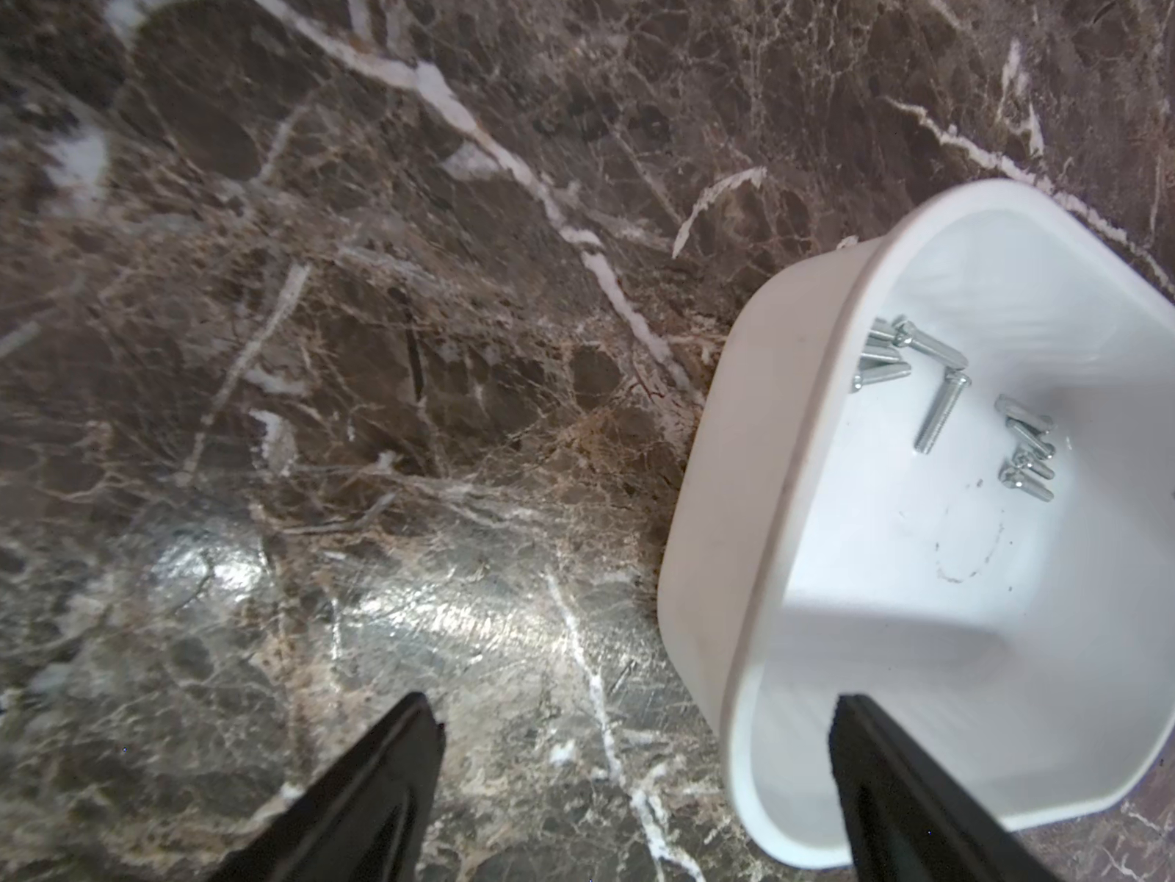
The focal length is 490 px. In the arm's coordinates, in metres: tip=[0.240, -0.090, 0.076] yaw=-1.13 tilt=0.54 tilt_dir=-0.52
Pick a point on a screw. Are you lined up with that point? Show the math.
Screw: pixel (957, 381)
Spot straight below the gripper: (547, 580)
Gap right in the picture ~ 0.173 m
Gap up in the picture ~ 0.052 m
Picture right, in the arm's axes = (cos(yaw), sin(yaw)) = (cos(-1.13), sin(-1.13)) = (0.427, -0.904)
Picture up, in the arm's axes = (-sin(yaw), cos(yaw)) = (0.904, 0.427)
Move = gap right * picture right + gap up * picture up = 0.173 * (0.427, -0.904) + 0.052 * (0.904, 0.427) = (0.121, -0.134) m
Target = tip + move = (0.240, -0.090) + (0.121, -0.134) = (0.361, -0.224) m
Distance to move = sqrt(0.121**2 + (-0.134)**2) = 0.181 m
Lined up (within 0.02 m)? 0.181 >= 0.02, so no
